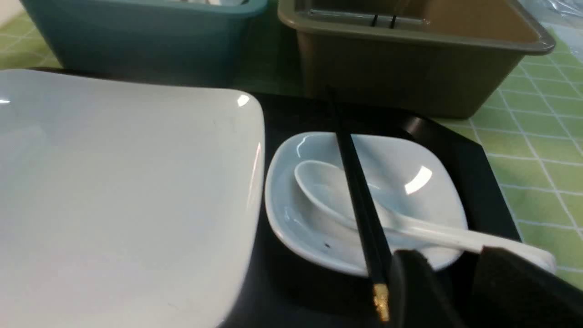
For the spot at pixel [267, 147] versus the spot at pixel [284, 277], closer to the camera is the spot at pixel [284, 277].
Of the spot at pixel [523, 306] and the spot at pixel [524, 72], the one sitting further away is the spot at pixel [524, 72].
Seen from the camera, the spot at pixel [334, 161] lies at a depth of 310 mm.
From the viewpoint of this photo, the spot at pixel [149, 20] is 340 mm away.
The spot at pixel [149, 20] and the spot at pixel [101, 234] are 182 mm apart.
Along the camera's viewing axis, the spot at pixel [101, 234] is 261 mm out.
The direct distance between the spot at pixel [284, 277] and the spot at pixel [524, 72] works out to 419 mm.
